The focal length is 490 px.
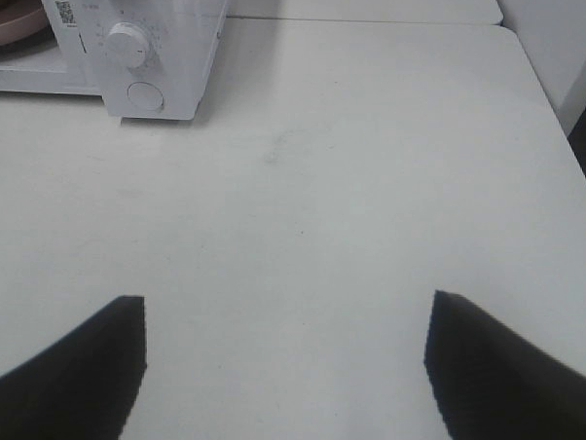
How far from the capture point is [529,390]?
0.260 ft

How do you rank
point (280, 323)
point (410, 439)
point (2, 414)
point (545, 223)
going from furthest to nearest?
point (545, 223), point (280, 323), point (410, 439), point (2, 414)

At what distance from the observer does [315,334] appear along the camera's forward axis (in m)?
0.379

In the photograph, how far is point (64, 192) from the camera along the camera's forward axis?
471 mm

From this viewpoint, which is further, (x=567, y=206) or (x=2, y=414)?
(x=567, y=206)

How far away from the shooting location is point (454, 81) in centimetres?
59.0

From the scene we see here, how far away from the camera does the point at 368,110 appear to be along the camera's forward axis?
0.553 m

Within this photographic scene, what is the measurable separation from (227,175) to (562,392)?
42.9 centimetres

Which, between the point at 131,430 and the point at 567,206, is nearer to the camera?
the point at 131,430

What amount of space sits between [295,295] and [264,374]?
6.9 centimetres

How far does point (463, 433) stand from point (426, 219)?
0.363m

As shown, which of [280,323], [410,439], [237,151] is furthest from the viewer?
[237,151]

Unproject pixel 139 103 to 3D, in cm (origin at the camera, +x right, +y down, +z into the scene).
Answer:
(-15.9, -12.1, 50.2)

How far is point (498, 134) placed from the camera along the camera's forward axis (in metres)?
0.528

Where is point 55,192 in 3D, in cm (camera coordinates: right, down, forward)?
(-23.0, -2.7, 47.1)

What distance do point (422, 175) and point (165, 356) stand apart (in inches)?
11.61

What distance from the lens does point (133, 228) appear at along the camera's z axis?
1.457ft

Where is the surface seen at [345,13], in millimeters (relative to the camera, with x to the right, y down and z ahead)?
(74, -295, 689)

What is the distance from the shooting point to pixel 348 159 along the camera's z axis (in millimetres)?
503

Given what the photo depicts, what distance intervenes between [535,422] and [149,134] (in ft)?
1.651

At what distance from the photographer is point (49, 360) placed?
0.284 feet

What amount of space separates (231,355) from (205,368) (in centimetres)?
2.0
